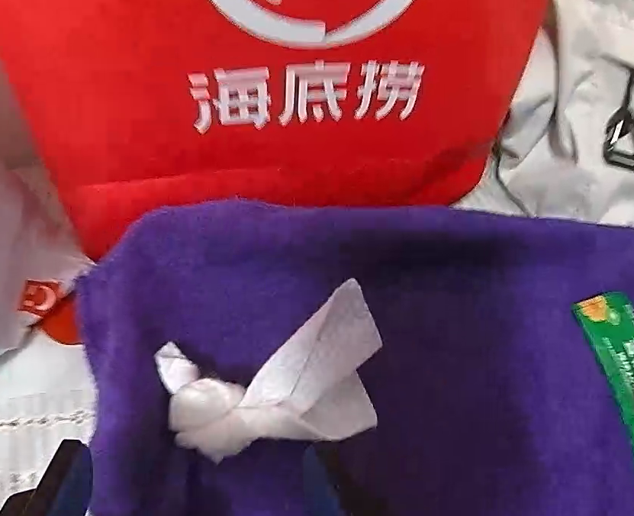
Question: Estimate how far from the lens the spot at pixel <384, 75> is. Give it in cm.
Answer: 18.2

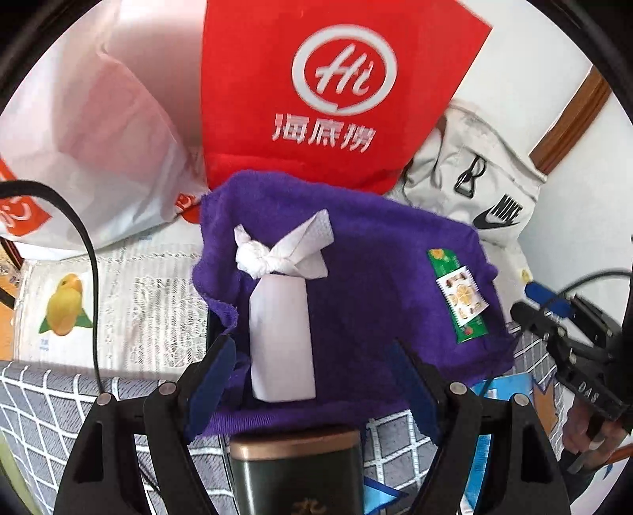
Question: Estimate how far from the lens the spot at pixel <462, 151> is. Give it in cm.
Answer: 24.3

